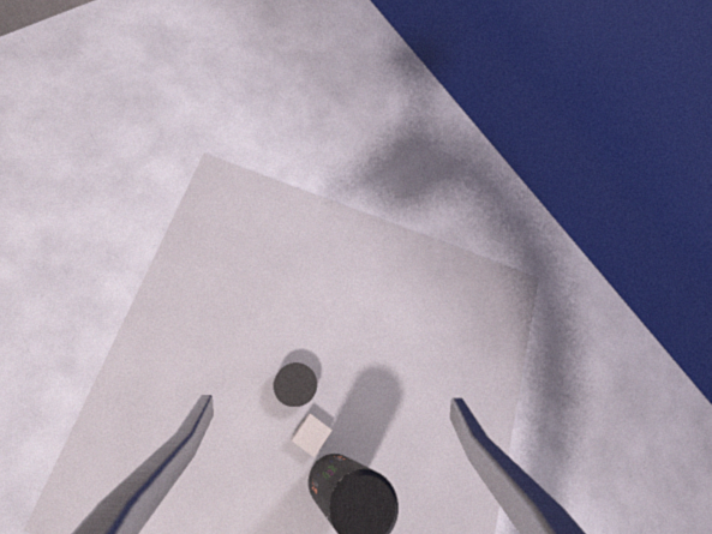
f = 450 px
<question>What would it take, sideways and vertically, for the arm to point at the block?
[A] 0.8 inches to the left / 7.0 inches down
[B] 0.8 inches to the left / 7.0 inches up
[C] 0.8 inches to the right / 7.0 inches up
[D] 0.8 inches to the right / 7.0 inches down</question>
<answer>[A]</answer>
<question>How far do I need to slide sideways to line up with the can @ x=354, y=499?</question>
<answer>0.7 inches to the right.</answer>
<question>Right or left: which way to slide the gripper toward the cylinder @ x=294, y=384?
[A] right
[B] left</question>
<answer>[B]</answer>
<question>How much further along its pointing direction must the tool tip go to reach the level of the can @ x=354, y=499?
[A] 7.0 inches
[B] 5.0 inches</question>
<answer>[B]</answer>
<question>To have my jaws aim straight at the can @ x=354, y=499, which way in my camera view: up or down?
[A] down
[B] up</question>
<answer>[A]</answer>
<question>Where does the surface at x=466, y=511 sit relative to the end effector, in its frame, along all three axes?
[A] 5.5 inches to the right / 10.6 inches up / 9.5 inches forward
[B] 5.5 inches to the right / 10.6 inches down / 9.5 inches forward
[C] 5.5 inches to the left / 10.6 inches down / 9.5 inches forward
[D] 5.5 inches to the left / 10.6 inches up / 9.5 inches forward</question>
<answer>[B]</answer>
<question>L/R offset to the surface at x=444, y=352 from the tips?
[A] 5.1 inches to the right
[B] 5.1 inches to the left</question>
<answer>[A]</answer>
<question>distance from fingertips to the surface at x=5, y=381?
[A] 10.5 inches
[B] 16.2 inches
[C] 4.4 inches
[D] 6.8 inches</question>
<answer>[B]</answer>
